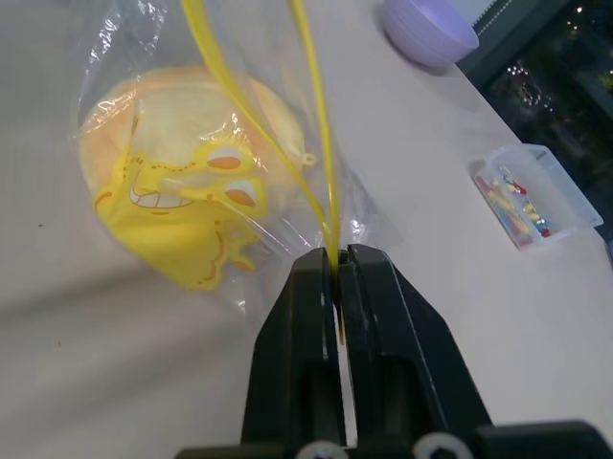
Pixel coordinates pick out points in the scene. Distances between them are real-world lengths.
Operator: How far is it from the spot at x=120, y=173 over to the spot at x=595, y=285? Reply in plain English.
Robot: The direct distance between the spot at x=120, y=173 and the spot at x=595, y=285 works out to 45.0 centimeters.
Operator: Estimate how far from the lens the spot at x=141, y=400 is. Reply in plain English.
Robot: Seen from the camera, the spot at x=141, y=400 lies at a depth of 13.6 centimeters.
Operator: Tell me the distance from the camera to the spot at x=426, y=308. Reply in plain English.
Robot: The spot at x=426, y=308 lies at roughly 7.1 centimeters from the camera.
Operator: How far from the camera would you say the spot at x=54, y=239 is? Reply in plain English.
Robot: From where the picture was taken, the spot at x=54, y=239 is about 15.2 centimeters away.
Operator: Which object has the greater depth, the spot at x=33, y=285 or the spot at x=56, y=177? Reply in plain English.
Robot: For the spot at x=33, y=285 versus the spot at x=56, y=177, the deeper object is the spot at x=56, y=177.
